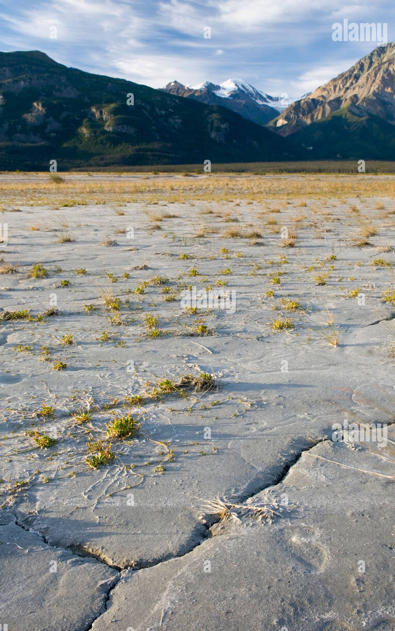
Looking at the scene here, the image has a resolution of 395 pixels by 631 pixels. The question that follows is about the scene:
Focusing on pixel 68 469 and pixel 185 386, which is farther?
pixel 185 386

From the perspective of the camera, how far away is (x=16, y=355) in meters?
4.31

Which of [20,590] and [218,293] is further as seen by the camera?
[218,293]

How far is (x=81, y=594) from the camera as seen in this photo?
74.2 inches

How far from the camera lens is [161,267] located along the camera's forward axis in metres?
7.90

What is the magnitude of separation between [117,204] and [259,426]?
1831 cm

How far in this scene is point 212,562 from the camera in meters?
2.00

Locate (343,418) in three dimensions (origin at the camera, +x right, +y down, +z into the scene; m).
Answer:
(1.03, 0.72, 3.14)

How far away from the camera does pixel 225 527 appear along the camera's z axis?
222 cm

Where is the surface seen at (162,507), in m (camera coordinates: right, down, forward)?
(-0.19, 1.01, 2.36)

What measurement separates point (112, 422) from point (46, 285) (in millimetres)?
4234

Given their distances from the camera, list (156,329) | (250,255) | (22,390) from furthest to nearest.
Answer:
(250,255) → (156,329) → (22,390)

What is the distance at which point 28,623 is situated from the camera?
1.78m

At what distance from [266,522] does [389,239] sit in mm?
9377

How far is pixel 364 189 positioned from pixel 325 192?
152 inches

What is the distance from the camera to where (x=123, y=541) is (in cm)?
215

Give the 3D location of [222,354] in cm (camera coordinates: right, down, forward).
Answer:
(24, 37, 429)

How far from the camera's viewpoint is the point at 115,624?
174cm

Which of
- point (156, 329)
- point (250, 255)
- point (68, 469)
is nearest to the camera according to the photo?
point (68, 469)

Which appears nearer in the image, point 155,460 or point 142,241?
point 155,460

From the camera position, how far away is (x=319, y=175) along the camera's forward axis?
192 ft

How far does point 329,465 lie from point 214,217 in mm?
12892

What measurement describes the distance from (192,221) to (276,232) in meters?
3.40
